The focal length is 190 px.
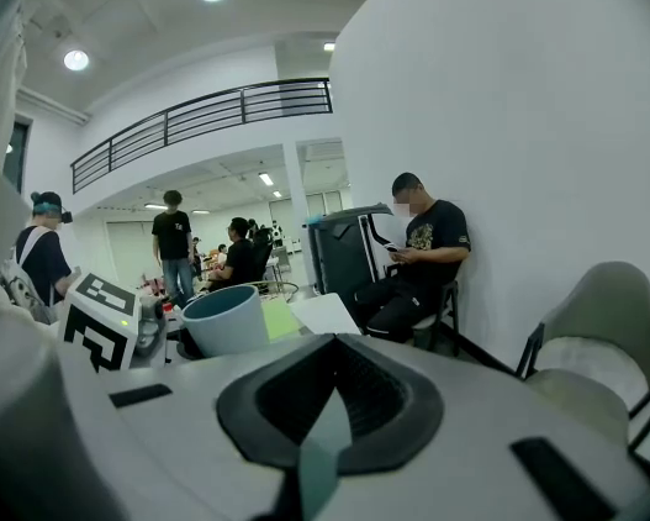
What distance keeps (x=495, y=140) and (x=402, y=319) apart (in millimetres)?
987

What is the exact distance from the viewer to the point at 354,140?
2.17 meters

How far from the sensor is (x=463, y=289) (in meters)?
1.04

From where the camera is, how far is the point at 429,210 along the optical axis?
38.44 inches

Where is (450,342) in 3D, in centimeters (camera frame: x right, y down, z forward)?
(94.9, 64.6, 120.6)

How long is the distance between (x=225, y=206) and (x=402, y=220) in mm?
5234

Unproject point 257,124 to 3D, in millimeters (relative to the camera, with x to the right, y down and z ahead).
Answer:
(-1112, -2146, 2449)

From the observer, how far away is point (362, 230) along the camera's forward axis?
137.5cm

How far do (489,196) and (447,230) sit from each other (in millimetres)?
281

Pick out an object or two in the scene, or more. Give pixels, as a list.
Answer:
- cup (223, 320)

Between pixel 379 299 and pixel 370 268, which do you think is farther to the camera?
pixel 370 268

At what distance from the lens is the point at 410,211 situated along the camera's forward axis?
41.13 inches

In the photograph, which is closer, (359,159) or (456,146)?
(456,146)

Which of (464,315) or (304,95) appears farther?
(304,95)

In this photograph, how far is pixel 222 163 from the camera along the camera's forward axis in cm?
286.8

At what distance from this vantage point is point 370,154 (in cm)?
186.2

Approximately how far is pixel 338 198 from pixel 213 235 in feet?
13.51

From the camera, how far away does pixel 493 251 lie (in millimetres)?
758
